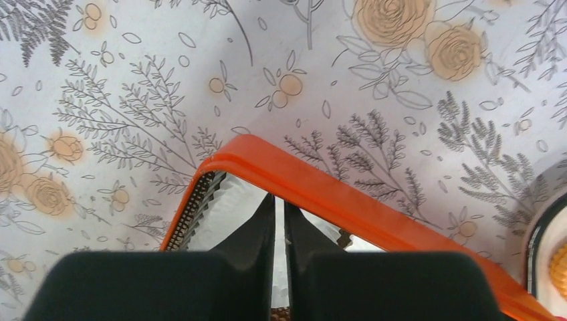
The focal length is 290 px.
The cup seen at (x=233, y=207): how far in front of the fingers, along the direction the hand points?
It's 1.4 cm.

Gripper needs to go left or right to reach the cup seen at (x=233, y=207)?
Looks like left.

